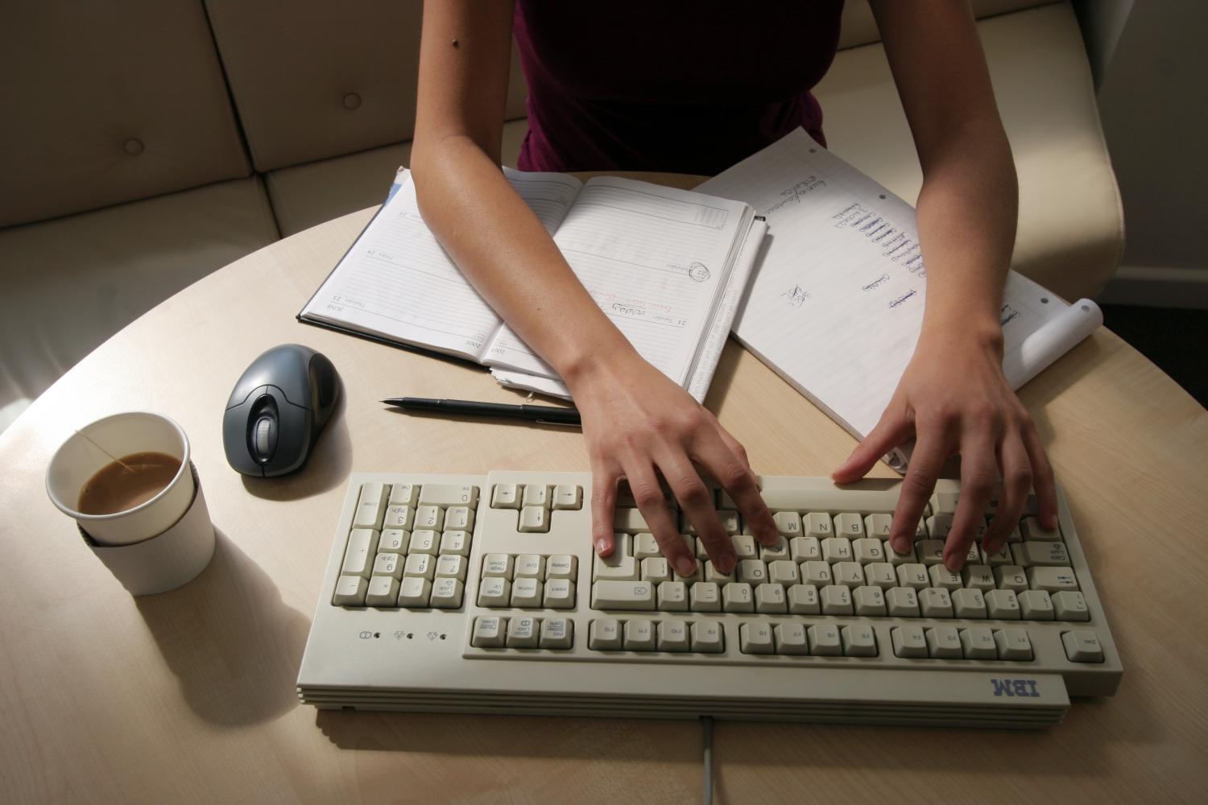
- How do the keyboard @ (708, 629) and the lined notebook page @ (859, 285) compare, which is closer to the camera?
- the keyboard
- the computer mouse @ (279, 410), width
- roughly 6.1 cm
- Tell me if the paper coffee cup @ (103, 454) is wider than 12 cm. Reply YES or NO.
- NO
